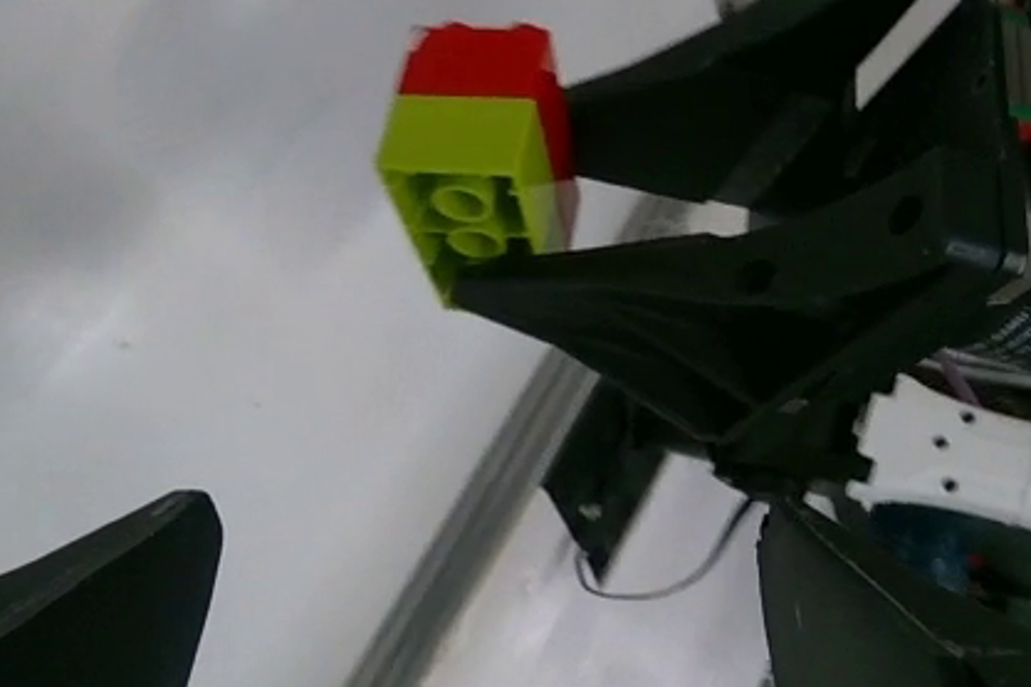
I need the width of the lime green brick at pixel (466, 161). 0.035 metres
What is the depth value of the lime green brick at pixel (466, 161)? 0.200 metres
